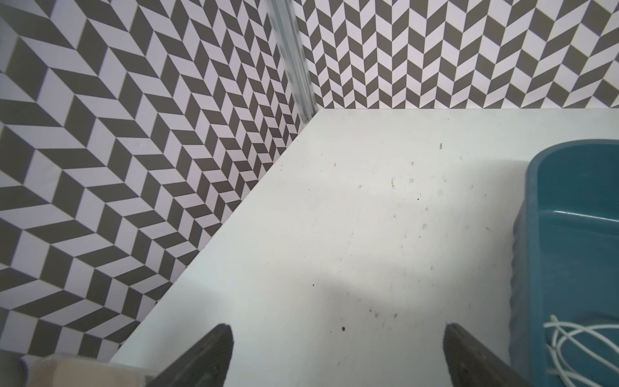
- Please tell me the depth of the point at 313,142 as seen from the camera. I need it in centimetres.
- 43.9 cm
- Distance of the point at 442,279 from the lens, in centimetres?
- 21.5 cm
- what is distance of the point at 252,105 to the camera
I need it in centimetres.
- 41.1 cm
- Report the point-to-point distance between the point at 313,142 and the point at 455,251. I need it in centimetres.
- 31.2 cm
